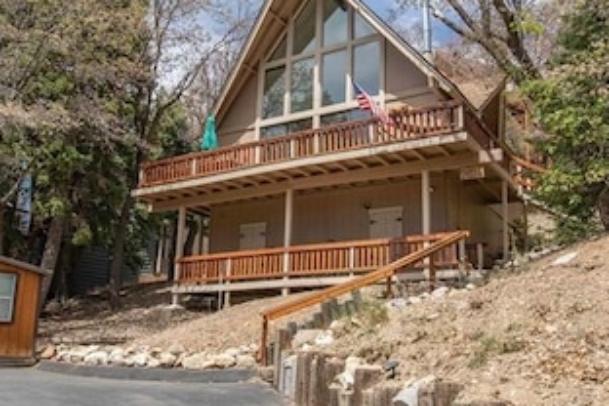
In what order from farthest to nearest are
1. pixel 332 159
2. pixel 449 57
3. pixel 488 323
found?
pixel 449 57, pixel 332 159, pixel 488 323

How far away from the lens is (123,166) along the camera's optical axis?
934 inches

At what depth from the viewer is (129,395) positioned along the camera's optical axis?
9300 millimetres

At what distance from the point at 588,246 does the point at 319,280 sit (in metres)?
7.84

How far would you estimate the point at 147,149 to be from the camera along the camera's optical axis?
22.2 meters

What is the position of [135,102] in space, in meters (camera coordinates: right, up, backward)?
(-5.68, 3.40, -22.94)

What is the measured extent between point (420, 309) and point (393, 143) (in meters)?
7.40

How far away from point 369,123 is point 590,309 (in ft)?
33.7

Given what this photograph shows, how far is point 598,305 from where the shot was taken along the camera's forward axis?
709 cm

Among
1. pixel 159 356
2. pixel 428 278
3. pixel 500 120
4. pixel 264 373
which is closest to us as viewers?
pixel 264 373

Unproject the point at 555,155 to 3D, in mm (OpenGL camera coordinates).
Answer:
(4539, 873, -12313)

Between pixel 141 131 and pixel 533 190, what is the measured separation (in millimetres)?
14455

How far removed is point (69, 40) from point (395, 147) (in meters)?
9.89

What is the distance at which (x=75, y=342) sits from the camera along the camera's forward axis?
56.2 ft

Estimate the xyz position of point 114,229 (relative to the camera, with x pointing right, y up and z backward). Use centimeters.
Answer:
(-707, -96, -2552)

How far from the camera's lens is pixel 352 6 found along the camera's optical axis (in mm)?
18958

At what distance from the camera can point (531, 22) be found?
539 inches

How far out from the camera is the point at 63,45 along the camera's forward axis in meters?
18.7

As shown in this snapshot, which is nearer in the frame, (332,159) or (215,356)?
(215,356)

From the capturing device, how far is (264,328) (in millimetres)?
10898

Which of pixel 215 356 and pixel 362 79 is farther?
pixel 362 79

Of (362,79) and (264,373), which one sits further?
(362,79)

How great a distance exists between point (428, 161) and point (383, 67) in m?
3.31
